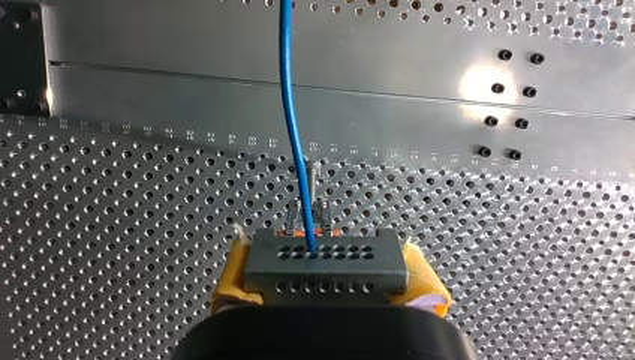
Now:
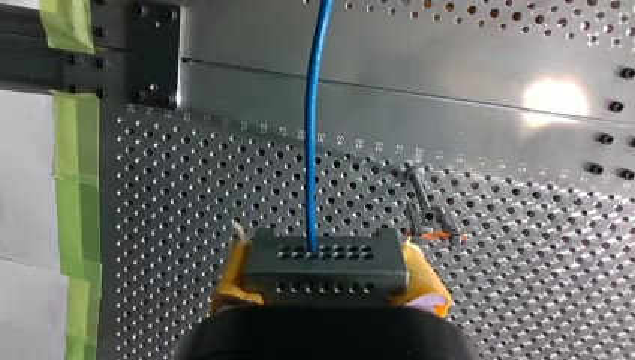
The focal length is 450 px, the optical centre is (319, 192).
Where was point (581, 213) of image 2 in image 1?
[475, 195]
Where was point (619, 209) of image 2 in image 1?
[510, 188]
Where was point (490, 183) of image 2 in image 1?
[385, 172]
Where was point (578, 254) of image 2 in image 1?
[477, 235]
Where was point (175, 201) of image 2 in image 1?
[62, 215]
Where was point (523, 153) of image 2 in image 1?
[414, 140]
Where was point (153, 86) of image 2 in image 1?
[21, 93]
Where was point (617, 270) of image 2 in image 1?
[515, 248]
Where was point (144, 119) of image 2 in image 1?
[16, 129]
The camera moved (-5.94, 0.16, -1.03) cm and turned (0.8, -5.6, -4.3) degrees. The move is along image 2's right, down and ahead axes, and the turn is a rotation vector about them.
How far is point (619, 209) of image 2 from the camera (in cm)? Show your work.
Match in image 1: (510, 188)
Lens distortion: small
With the camera's turn undone = (510, 188) rotated by (-0.8, 5.6, 4.3) degrees = (564, 211)
Disparity in x = 564 - 619 = -55 px
Pixels from centre = 564 - 319 = 245 px
Depth = (focal length · move right - pixels from centre · move ahead) / disparity = (450 · (-5.94) - 245 · (-1.03)) / (-55) = (-2673 - (-252.35)) / (-55) = -2420.65 / (-55) = 44.0 cm
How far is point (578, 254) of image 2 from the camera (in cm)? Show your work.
Match in image 1: (477, 235)
Lens distortion: small
With the camera's turn undone = (477, 235) rotated by (-0.8, 5.6, 4.3) degrees = (524, 257)
Disparity in x = 524 - 578 = -54 px
Pixels from centre = 524 - 319 = 205 px
Depth = (focal length · move right - pixels from centre · move ahead) / disparity = (450 · (-5.94) - 205 · (-1.03)) / (-54) = (-2673 - (-211.15)) / (-54) = -2461.85 / (-54) = 45.6 cm
